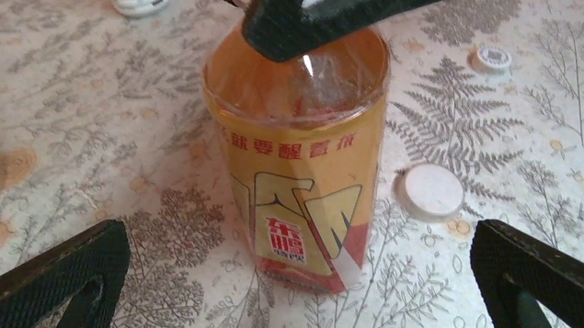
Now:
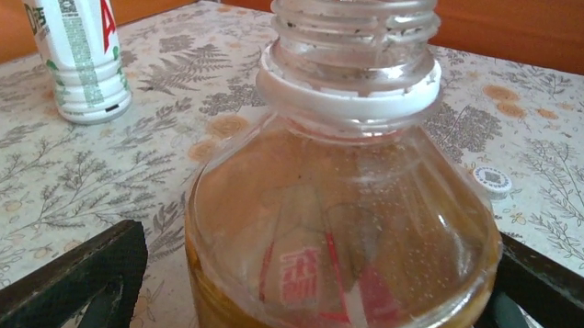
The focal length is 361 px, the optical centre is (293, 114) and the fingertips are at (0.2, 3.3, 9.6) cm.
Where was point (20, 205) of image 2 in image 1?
[102, 83]
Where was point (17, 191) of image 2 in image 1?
[96, 73]
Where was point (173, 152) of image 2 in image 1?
[213, 39]
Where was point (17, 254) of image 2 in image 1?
[108, 116]
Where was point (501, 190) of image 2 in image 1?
[500, 66]
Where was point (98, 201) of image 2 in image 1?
[158, 79]
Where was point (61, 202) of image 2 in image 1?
[131, 80]
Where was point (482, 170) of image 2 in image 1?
[486, 49]
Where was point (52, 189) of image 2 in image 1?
[122, 71]
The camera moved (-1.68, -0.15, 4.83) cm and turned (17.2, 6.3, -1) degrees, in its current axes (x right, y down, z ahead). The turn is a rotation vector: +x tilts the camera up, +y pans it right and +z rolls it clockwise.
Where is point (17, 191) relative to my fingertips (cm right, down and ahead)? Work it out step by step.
Match in image 1: (96, 73)
Lens distortion: small, but there's too little parallax to triangulate reliably
Estimated depth ~ 26.2 cm
Right of the camera ~ -20.4 cm
Down from the camera ~ 5.7 cm
From the fingertips = (right, down, depth) - fingertips = (-20.4, 5.7, 26.2) - (0.2, 3.3, 9.6) = (-20.6, 2.4, 16.6) cm
Would the fingertips close on that exact spot? no
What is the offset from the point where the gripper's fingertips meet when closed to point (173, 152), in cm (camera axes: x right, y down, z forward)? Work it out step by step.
Match in image 1: (213, 39)
Lens distortion: small
Without the rotation = (213, 39) rotated by (-17.2, -6.3, 1) degrees = (172, 146)
Shift in y = 146 - 152 = -6 px, too small to triangulate
Estimated depth ~ 30.8 cm
Right of the camera = (x - centre x) * depth / focal length = (173 - 293) * 30.8 / 361 = -10.2 cm
Down from the camera = (y - centre y) * depth / focal length = (152 - 114) * 30.8 / 361 = 3.2 cm
From the fingertips = (right, down, depth) - fingertips = (-10.2, 3.2, 30.8) - (0.2, 3.3, 9.6) = (-10.4, -0.1, 21.2) cm
Would the fingertips close on that exact spot? no
